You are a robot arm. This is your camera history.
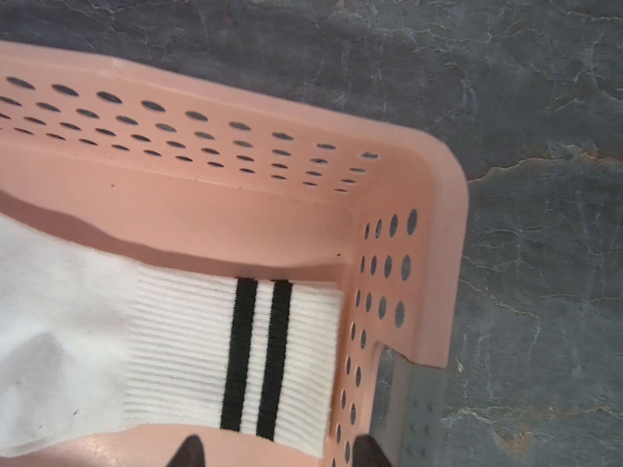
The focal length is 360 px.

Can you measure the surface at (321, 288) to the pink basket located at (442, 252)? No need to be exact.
8cm or so.
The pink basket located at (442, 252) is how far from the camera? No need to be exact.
Close to 11cm.
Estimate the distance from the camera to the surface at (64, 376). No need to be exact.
16cm or so.
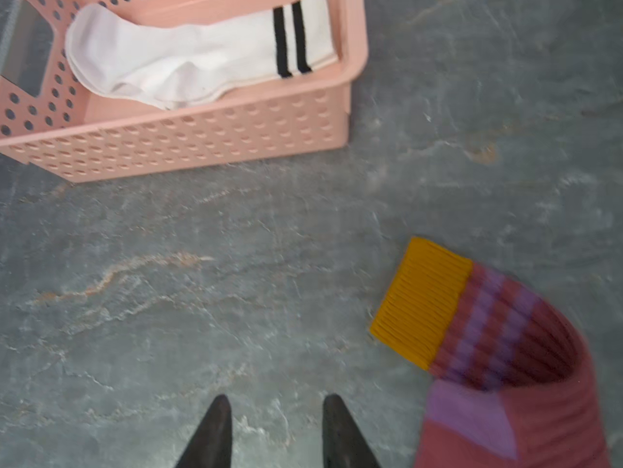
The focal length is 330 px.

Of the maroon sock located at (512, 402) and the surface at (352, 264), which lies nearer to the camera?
The maroon sock located at (512, 402), I think.
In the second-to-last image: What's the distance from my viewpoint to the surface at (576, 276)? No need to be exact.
Approximately 21cm.
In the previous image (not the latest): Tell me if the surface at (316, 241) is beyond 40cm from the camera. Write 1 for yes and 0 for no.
0
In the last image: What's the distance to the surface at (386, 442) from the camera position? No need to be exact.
Looks like 21cm.
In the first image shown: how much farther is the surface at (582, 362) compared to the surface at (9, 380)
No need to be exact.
That's about 5cm.
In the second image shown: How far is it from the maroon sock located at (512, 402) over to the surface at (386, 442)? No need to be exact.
I'd say 8cm.
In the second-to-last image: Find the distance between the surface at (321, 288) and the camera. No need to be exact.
It's about 18cm away.
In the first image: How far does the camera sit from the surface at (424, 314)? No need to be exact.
It's roughly 11cm from the lens.
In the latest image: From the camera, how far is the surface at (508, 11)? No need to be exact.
It's 29cm away.
